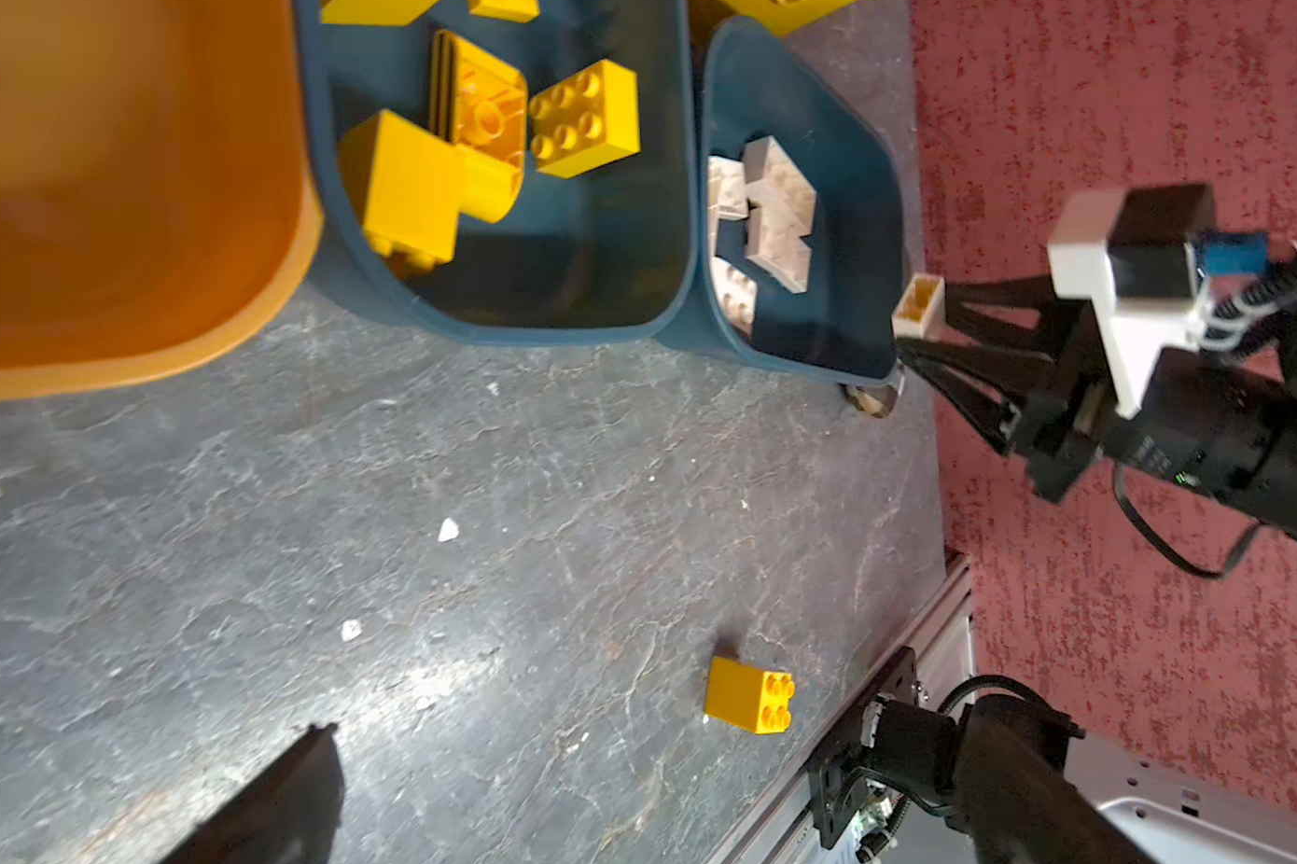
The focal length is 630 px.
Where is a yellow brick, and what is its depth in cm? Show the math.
Location: (747, 693)
Edges: (708, 688), (787, 707)
Apparent size = √((787 − 708)² + (707 − 688)²) = 81 px
Physical size ≈ 4.7 cm
Distance = focal length × physical size / apparent size = 630 × 4.7 / 81 = 36.6 cm
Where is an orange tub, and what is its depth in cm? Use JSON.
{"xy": [63, 238], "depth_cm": 17.2}
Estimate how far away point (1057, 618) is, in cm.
72.6
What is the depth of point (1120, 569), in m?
0.678
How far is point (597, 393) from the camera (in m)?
0.324
